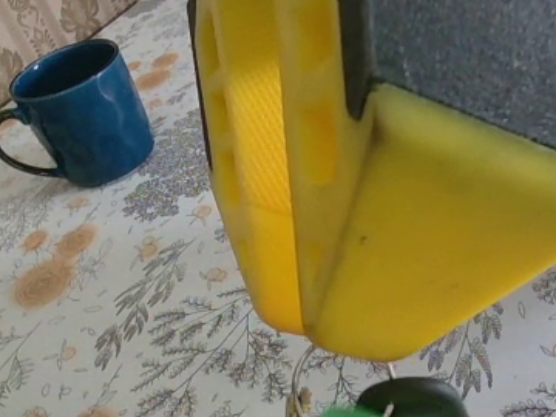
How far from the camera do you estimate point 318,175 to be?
0.074 m

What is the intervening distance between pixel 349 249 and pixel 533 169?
2.0 cm

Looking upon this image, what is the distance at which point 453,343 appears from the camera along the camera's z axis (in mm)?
290

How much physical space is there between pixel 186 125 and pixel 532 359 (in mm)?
357

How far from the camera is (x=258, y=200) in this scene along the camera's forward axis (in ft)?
0.327

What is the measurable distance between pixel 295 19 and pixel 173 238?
348 millimetres

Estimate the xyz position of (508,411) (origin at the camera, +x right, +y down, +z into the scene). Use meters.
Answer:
(0.101, 0.089, 0.255)

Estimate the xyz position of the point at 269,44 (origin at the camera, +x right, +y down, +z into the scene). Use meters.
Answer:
(-0.001, -0.027, 0.103)

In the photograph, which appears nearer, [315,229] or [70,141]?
[315,229]

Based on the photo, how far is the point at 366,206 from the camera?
0.062m

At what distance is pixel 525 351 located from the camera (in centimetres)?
27.6

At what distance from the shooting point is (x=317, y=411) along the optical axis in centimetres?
27.7

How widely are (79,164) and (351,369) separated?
11.26 inches

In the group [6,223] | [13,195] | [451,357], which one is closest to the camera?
[451,357]

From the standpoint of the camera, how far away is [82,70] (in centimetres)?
50.6

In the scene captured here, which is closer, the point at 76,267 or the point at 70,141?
the point at 76,267

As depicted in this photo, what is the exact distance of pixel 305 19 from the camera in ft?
0.240

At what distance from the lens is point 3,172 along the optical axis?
1.818 ft

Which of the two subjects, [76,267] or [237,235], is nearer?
[237,235]

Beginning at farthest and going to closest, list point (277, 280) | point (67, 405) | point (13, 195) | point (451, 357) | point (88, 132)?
point (13, 195)
point (88, 132)
point (67, 405)
point (451, 357)
point (277, 280)

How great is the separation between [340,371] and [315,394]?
18 mm

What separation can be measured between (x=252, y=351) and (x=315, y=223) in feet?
0.841

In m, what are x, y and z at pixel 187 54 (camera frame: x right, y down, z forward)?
(-0.095, -0.160, 0.654)
